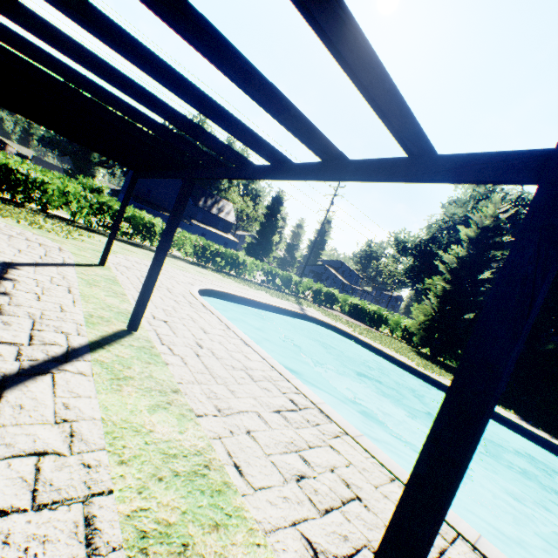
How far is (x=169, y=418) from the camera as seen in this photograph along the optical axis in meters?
3.14

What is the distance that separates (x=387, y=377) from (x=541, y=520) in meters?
6.50

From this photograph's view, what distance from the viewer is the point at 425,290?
38000 millimetres

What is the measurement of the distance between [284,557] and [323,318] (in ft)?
52.9

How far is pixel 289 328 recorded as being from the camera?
16.0 metres

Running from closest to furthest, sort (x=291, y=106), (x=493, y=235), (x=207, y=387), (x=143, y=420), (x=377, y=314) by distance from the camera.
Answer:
(x=291, y=106), (x=143, y=420), (x=207, y=387), (x=493, y=235), (x=377, y=314)

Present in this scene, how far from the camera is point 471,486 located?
9.67 m

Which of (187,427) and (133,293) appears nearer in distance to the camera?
(187,427)

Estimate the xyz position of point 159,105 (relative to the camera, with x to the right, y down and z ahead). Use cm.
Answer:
(-126, -182, 293)

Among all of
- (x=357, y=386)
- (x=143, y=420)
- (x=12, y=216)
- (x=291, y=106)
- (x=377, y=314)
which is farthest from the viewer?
(x=377, y=314)

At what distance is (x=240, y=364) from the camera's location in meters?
5.41

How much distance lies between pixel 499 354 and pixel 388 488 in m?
3.22

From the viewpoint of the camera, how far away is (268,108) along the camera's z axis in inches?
77.7

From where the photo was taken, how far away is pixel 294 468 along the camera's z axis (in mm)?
3135

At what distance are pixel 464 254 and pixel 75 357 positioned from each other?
76.6 ft

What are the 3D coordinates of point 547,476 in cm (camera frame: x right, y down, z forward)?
(906, 665, 940)

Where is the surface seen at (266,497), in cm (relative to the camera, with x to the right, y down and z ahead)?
(-12, 204, 260)

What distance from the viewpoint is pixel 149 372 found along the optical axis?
12.7 feet

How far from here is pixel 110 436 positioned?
8.47 ft

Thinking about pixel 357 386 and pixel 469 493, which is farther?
pixel 357 386

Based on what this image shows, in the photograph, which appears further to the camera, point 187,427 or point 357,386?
point 357,386

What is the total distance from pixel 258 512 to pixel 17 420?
2.19 meters

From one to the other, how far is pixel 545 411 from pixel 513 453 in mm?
10454
